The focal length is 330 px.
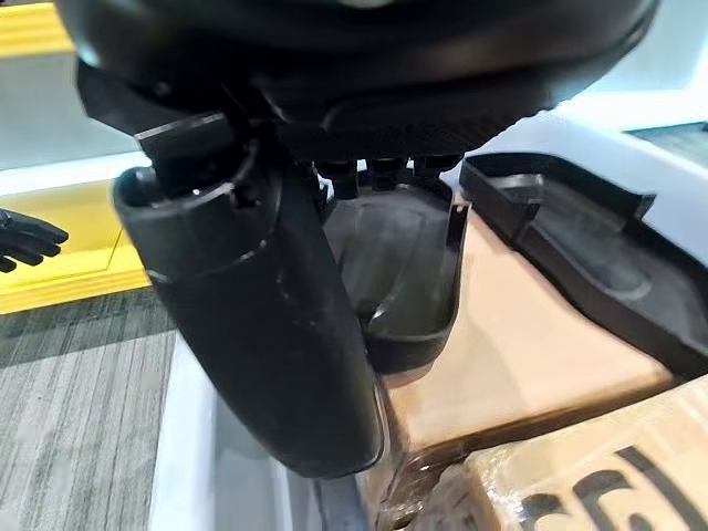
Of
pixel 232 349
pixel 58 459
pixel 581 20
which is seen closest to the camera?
pixel 581 20

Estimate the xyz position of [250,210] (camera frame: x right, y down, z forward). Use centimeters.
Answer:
(-1.5, -1.0, 5.0)

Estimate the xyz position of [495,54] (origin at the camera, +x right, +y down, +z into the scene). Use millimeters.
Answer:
(18, -28, 42)

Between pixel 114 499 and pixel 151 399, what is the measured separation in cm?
18.8

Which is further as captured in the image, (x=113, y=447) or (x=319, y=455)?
(x=113, y=447)

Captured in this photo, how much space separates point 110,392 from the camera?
0.74 metres

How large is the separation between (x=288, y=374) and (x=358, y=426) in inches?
0.97

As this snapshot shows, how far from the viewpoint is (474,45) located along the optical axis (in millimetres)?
41

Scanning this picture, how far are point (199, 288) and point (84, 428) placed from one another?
89.0 centimetres

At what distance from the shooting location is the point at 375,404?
84 millimetres

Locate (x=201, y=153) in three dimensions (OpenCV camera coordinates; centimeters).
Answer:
(-2.2, -1.8, 4.8)

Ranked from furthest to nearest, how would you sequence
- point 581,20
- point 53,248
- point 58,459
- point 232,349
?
1. point 58,459
2. point 53,248
3. point 232,349
4. point 581,20

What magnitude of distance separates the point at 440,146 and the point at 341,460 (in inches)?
2.87

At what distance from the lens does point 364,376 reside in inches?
3.05

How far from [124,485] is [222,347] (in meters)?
0.79

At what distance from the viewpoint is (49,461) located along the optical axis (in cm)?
64.7

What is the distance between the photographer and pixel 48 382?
2.417ft

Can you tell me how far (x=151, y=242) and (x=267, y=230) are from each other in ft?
0.06

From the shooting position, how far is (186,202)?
0.05 metres

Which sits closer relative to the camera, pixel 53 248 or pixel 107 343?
pixel 53 248

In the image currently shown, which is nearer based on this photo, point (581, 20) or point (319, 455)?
point (581, 20)

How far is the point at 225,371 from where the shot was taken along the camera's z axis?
0.06 m

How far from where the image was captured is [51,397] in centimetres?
71.8
